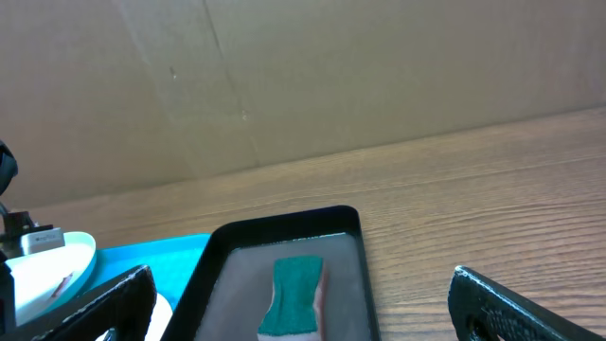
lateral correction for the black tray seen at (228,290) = 8.3 centimetres to the left
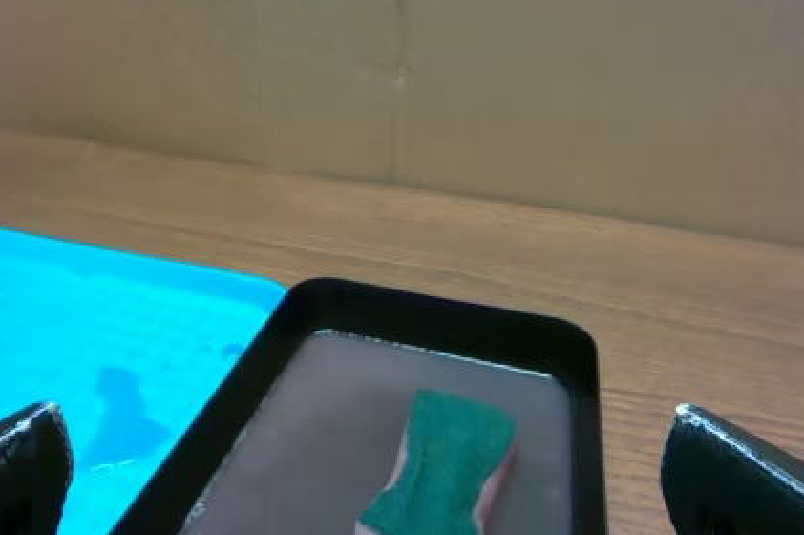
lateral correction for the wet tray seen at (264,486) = 4.9 centimetres to the left
